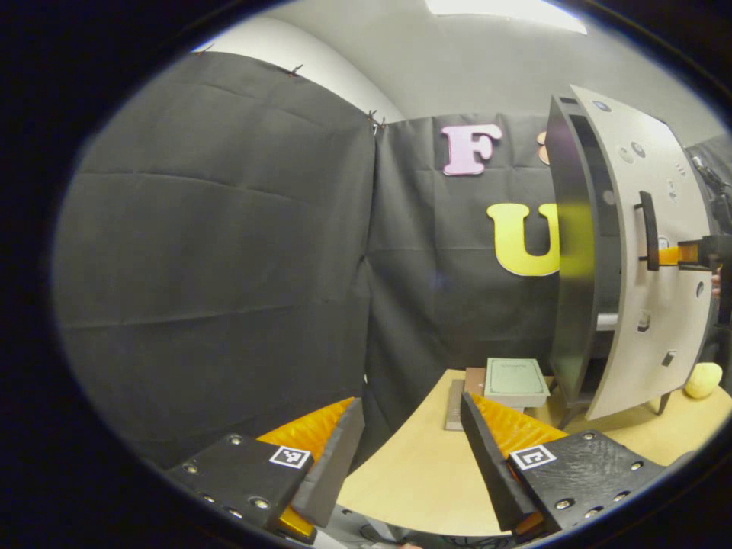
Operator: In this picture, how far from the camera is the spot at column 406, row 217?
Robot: 1.069 m
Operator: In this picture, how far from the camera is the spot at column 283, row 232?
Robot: 0.776 m
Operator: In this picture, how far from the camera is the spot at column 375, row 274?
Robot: 1.130 m
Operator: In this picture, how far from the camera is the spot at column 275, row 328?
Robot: 0.736 m
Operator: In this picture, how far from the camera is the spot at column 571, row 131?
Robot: 0.313 m
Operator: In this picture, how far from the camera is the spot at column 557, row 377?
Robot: 0.494 m
